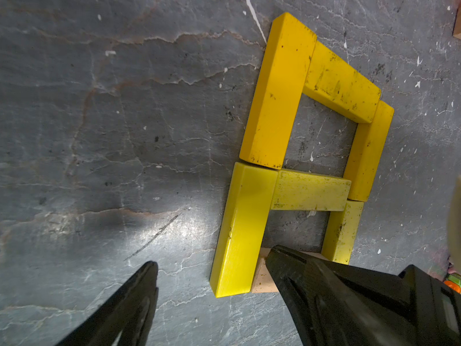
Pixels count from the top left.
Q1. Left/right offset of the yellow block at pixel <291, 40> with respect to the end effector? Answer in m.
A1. right by 0.038

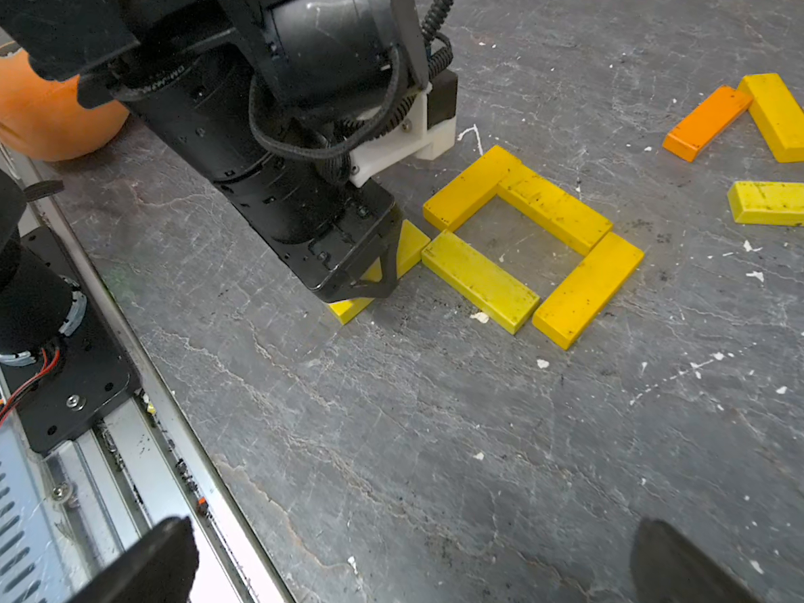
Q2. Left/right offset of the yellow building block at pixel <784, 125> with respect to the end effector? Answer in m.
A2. right by 0.301

